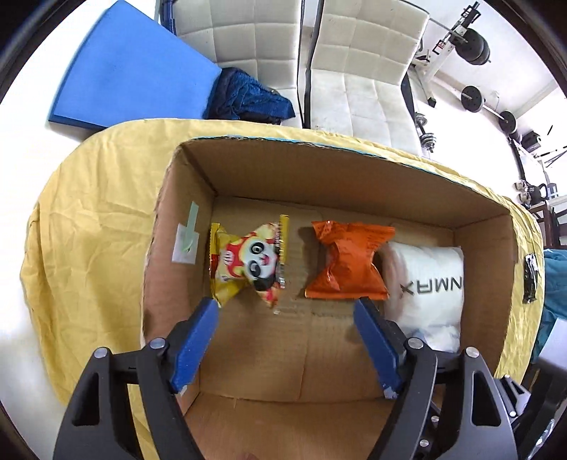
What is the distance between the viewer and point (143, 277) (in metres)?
0.12

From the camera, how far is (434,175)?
0.13m

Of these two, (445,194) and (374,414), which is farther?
(374,414)

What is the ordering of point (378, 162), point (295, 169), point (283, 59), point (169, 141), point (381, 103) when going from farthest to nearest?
point (381, 103), point (283, 59), point (169, 141), point (295, 169), point (378, 162)

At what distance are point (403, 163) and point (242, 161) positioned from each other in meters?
0.12

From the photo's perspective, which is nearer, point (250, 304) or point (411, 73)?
point (250, 304)

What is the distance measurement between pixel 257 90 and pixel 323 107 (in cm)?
22.2

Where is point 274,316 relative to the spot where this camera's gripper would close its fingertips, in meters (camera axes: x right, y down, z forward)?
(-0.010, 0.046, 0.088)

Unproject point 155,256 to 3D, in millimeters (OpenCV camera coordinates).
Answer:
(-84, 11, 126)

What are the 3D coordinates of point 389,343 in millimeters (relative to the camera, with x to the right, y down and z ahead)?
(42, 41, 72)

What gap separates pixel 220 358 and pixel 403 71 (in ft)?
3.42

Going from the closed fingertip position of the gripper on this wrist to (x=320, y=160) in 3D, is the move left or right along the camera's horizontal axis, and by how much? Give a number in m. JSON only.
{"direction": "right", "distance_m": 0.025}

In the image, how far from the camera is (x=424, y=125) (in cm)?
109.1

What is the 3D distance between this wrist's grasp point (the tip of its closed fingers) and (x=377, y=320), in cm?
6.1

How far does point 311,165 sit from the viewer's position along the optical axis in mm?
152

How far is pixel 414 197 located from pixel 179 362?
0.21 metres

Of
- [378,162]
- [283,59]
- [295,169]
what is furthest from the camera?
[283,59]

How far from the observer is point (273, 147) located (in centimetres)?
13.3

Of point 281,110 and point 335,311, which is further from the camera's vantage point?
point 281,110

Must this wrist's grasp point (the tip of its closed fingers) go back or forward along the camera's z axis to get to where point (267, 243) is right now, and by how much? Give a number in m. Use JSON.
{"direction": "forward", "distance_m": 0.048}

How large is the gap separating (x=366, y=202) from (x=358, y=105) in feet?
2.06

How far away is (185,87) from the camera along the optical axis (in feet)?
1.32

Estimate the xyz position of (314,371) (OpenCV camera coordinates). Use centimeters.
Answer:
(3.4, 14.9, 21.4)

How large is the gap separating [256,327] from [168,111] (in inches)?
19.13

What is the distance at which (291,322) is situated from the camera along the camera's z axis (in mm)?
219

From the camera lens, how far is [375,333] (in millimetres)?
84

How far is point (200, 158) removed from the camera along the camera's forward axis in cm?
14.7
